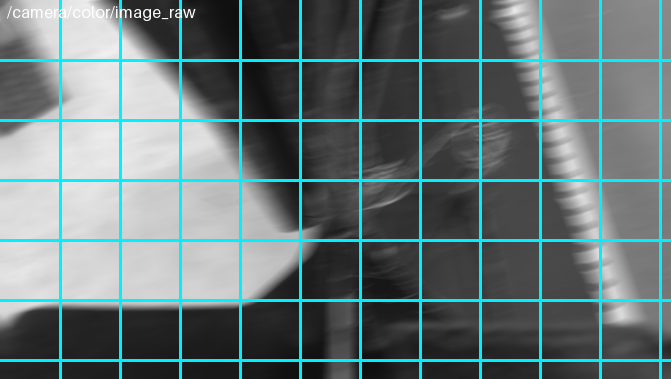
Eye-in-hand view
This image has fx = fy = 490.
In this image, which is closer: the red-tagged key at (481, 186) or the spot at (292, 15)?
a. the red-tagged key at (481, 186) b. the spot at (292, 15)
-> b
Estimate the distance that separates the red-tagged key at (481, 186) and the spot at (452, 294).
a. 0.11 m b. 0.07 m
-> b
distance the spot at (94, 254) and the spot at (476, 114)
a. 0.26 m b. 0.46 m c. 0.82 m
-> a
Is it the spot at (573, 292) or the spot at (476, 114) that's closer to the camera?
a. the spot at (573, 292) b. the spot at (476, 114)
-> a
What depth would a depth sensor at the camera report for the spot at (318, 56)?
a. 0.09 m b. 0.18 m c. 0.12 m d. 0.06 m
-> a
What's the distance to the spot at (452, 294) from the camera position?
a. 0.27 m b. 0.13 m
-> a
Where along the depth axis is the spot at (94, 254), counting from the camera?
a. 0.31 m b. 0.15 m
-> a
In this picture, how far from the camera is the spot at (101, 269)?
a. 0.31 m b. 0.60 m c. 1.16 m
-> a
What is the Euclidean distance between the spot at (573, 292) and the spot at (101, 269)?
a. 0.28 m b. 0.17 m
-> a
